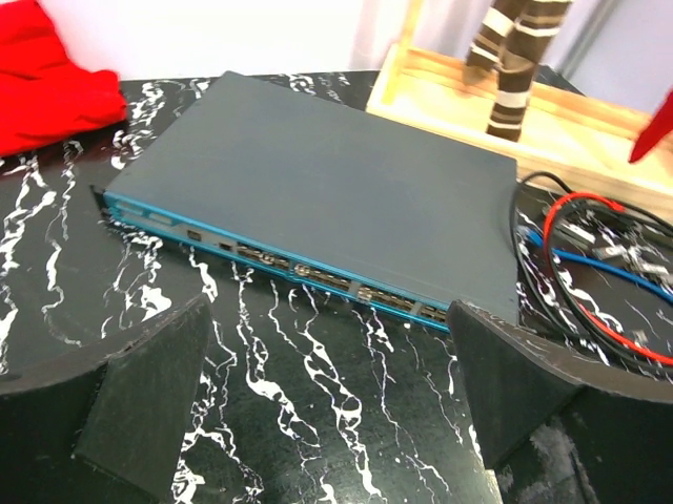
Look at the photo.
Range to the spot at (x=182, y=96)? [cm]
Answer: 61.7 cm
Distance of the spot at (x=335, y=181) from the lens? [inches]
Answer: 19.1 in
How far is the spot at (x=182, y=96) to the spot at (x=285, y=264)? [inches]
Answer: 14.5 in
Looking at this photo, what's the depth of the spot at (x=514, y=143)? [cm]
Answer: 58.3 cm
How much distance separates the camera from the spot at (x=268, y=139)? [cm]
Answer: 51.6 cm
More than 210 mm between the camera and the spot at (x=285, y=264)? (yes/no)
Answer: Yes
